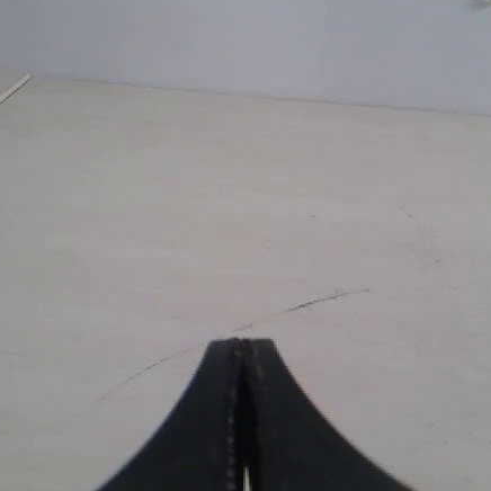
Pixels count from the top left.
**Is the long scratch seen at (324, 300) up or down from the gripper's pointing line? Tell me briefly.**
It's down in the gripper's frame.

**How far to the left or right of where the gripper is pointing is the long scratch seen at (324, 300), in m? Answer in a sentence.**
In the left-right direction, the long scratch seen at (324, 300) is displaced from the claw by 0.063 m right.

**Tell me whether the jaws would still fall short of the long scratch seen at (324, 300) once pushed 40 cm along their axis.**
no

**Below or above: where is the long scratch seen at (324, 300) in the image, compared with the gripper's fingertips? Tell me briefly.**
The long scratch seen at (324, 300) appears above the gripper's fingertips in the image.

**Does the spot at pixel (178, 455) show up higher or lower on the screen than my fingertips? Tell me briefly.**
The spot at pixel (178, 455) is lower in the image.

